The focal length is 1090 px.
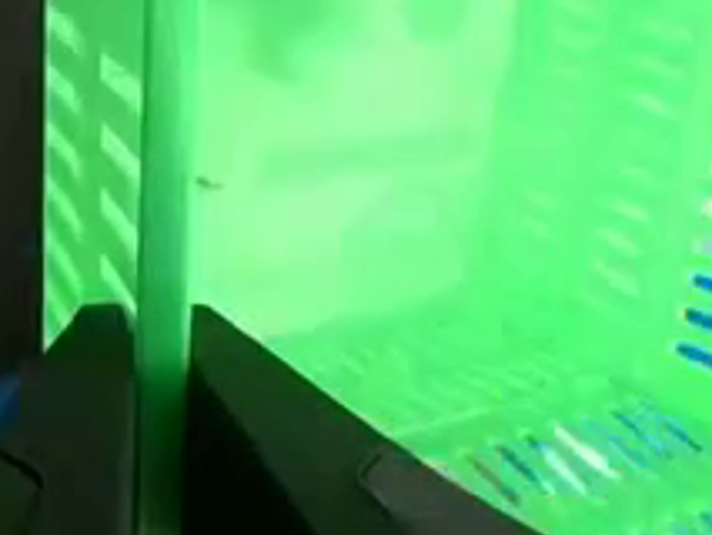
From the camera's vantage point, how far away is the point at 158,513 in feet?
0.319

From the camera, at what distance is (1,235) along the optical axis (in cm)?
40.0

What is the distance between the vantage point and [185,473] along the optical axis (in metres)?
0.094

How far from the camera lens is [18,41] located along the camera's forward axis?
1.357 feet

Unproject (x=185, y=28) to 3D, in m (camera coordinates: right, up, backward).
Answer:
(-0.014, 0.019, -0.087)

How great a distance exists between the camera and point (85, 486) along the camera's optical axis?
6.8 centimetres

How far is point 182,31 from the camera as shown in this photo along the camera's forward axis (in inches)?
3.40

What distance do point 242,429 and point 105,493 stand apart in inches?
0.51

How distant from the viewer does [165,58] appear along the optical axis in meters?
0.087

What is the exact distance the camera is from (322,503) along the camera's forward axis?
6.9cm

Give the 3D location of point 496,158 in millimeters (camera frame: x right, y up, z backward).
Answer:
(27, 23, -239)
